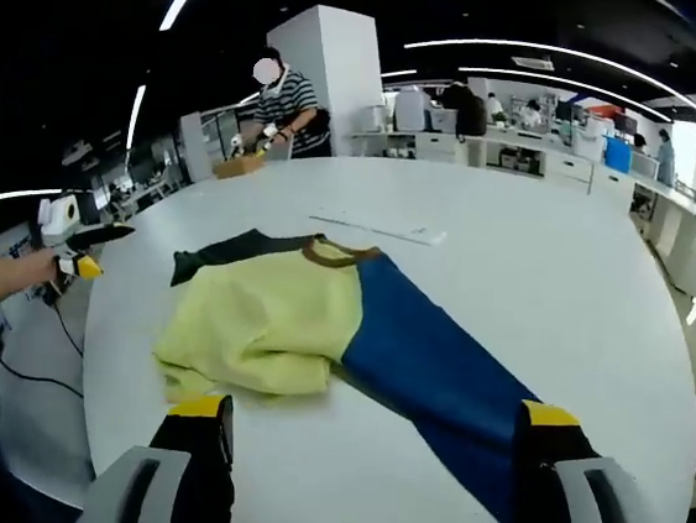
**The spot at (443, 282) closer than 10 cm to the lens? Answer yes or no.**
No.

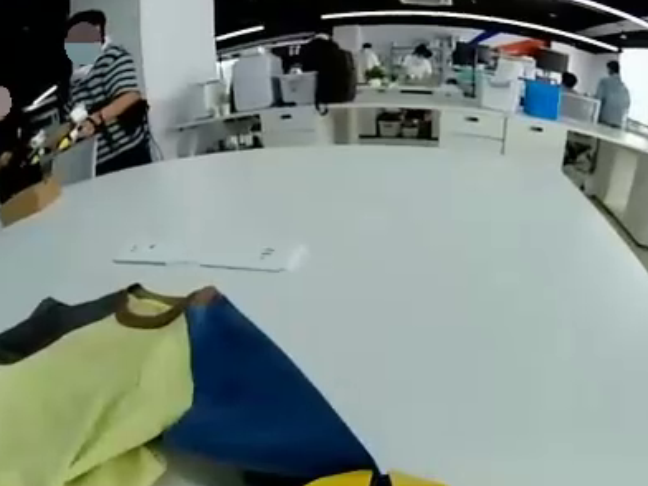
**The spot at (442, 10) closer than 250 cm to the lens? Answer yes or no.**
No.

